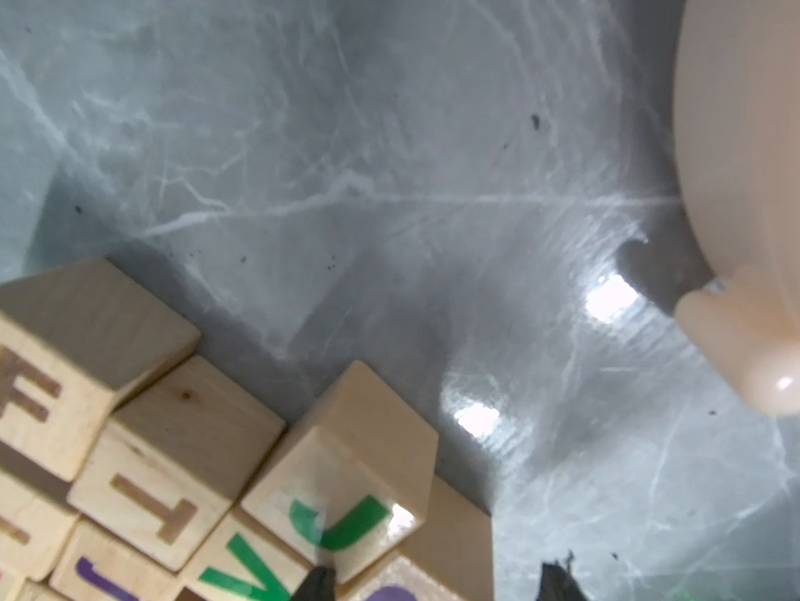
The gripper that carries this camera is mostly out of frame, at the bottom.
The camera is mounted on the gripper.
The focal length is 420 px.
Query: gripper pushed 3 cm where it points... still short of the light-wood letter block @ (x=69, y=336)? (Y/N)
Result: N
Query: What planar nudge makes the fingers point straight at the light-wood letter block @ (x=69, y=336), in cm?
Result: left by 7.0 cm / up by 5.3 cm
